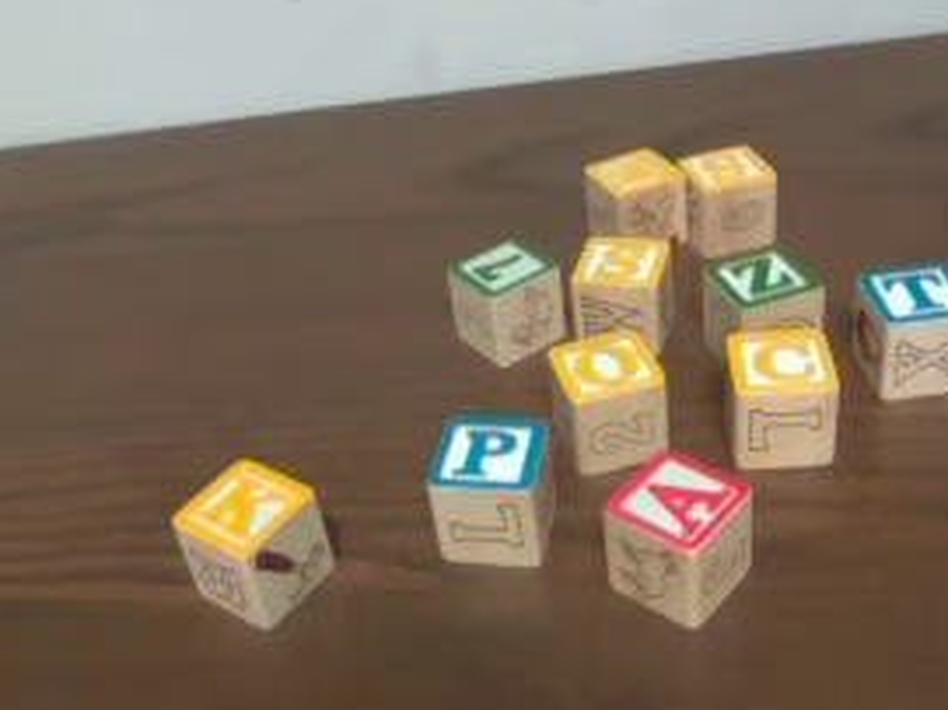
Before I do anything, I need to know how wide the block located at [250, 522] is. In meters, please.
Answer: 0.042 meters
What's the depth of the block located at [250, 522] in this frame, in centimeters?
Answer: 31.2 centimeters
